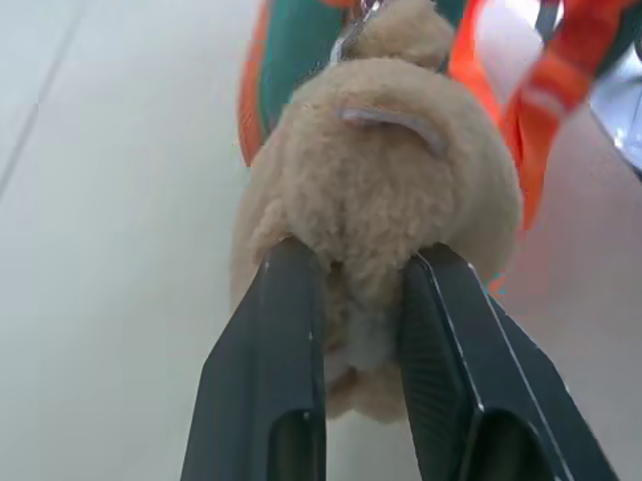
Could you check if the point at (283, 370) is closer to the camera than 3 cm? Answer yes or no. Answer: no
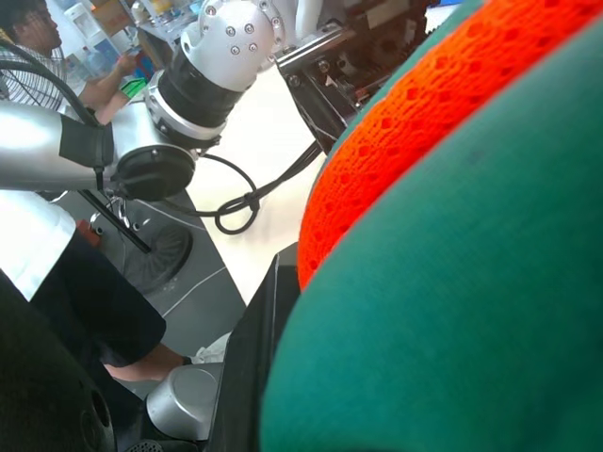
Could you check if the point at (243, 290) is closer to the camera than 40 cm? Answer yes or no. Answer: yes
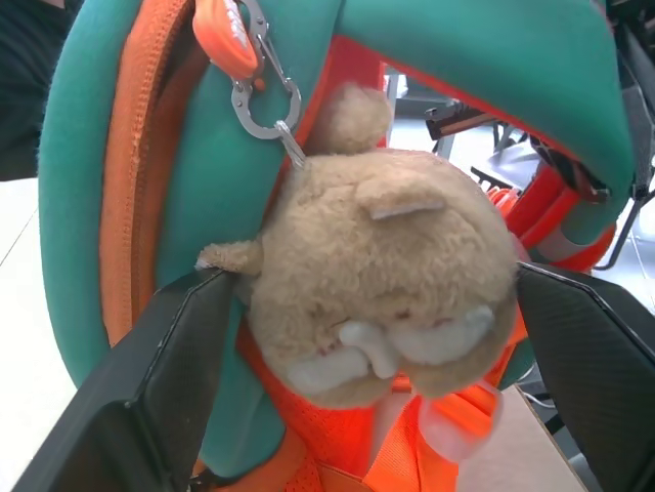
Could you check if the point at (334, 342) is closer to the camera than 5 cm? Answer yes or no. Answer: no
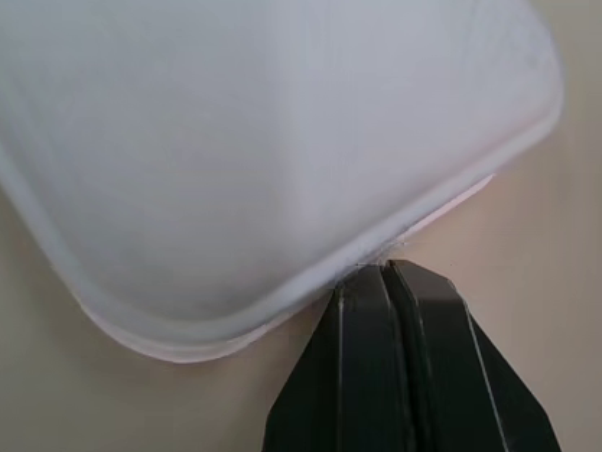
Could you check if the point at (247, 301) is closer to the camera than 3.5 cm? Answer yes or no. Answer: no
